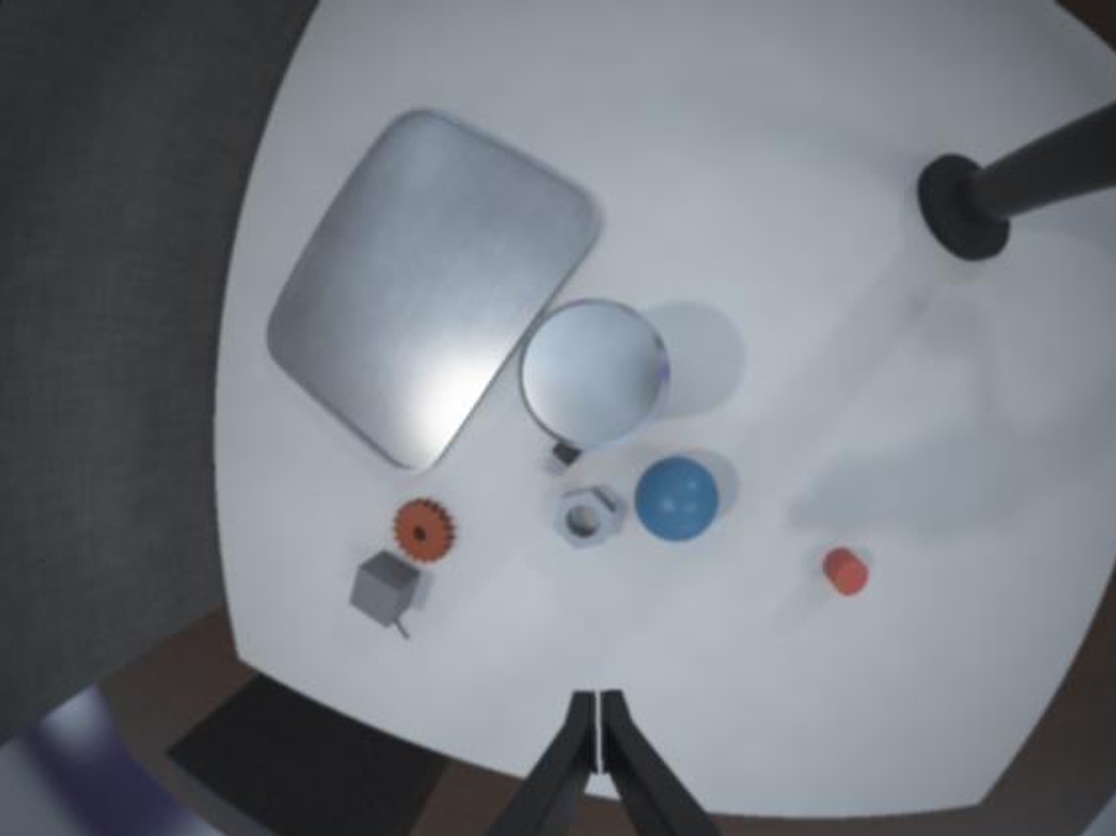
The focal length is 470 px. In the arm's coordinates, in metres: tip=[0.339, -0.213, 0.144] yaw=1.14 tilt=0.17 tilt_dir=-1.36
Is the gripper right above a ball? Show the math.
Ball: at (676, 500)
Where the gripper would land: (632, 518)
Offset right in the image: about 0.030 m
Offset up in the image: about 0.029 m
Image right, in the arm's axes = (cos(yaw), sin(yaw)) = (cos(1.14), sin(1.14)) = (0.418, 0.909)
Image up, in the arm's axes = (-sin(yaw), cos(yaw)) = (-0.909, 0.418)
Move = offset right * image right + offset up * image up = 0.030 * (0.418, 0.909) + 0.029 * (-0.909, 0.418) = (-0.014, 0.039) m
New position = tip + move = (0.339, -0.213) + (-0.014, 0.039) = (0.325, -0.174) m
Distance to move = sqrt((-0.014)^2 + 0.039^2) = 0.041 m
Lined up (within 0.02 m)? 0.041 >= 0.02, so no
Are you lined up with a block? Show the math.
Block: at (383, 587)
Where the gripper would land: (632, 518)
Offset right in the image: about -0.192 m
Offset up in the image: about -0.050 m
Image right, in the arm's axes = (cos(yaw), sin(yaw)) = (cos(1.14), sin(1.14)) = (0.418, 0.909)
Image up, in the arm's axes = (-sin(yaw), cos(yaw)) = (-0.909, 0.418)
Move = offset right * image right + offset up * image up = -0.192 * (0.418, 0.909) + (-0.050) * (-0.909, 0.418) = (-0.035, -0.195) m
New position = tip + move = (0.339, -0.213) + (-0.035, -0.195) = (0.304, -0.408) m
Distance to move = sqrt((-0.035)^2 + (-0.195)^2) = 0.198 m
Lined up (within 0.02 m)? 0.198 >= 0.02, so no
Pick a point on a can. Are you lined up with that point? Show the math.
Can: at (593, 373)
Where the gripper would land: (632, 518)
Offset right in the image: about -0.012 m
Offset up in the image: about 0.105 m
Image right, in the arm's axes = (cos(yaw), sin(yaw)) = (cos(1.14), sin(1.14)) = (0.418, 0.909)
Image up, in the arm's axes = (-sin(yaw), cos(yaw)) = (-0.909, 0.418)
Move = offset right * image right + offset up * image up = -0.012 * (0.418, 0.909) + 0.105 * (-0.909, 0.418) = (-0.100, 0.033) m
New position = tip + move = (0.339, -0.213) + (-0.100, 0.033) = (0.239, -0.180) m
Distance to move = sqrt((-0.100)^2 + 0.033^2) = 0.105 m
Lined up (within 0.02 m)? 0.105 >= 0.02, so no
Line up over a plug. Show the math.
Plug: at (559, 460)
Where the gripper would land: (632, 518)
Offset right in the image: about -0.050 m
Offset up in the image: about 0.045 m
Image right, in the arm's axes = (cos(yaw), sin(yaw)) = (cos(1.14), sin(1.14)) = (0.418, 0.909)
Image up, in the arm's axes = (-sin(yaw), cos(yaw)) = (-0.909, 0.418)
Move = offset right * image right + offset up * image up = -0.050 * (0.418, 0.909) + 0.045 * (-0.909, 0.418) = (-0.062, -0.027) m
New position = tip + move = (0.339, -0.213) + (-0.062, -0.027) = (0.277, -0.240) m
Distance to move = sqrt((-0.062)^2 + (-0.027)^2) = 0.068 m
Lined up to begin with (within 0.02 m)? 0.068 >= 0.02, so no
